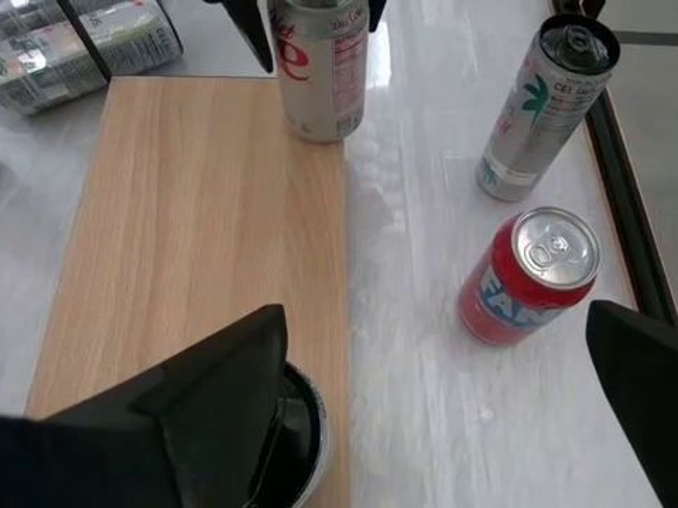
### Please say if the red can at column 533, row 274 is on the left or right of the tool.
Right

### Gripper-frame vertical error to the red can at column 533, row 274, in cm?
Down: 4.8 centimetres

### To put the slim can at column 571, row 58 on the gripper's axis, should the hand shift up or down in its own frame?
Up

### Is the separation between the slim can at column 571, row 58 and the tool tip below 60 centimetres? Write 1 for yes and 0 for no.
1

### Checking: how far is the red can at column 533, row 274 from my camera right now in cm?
26.3 centimetres

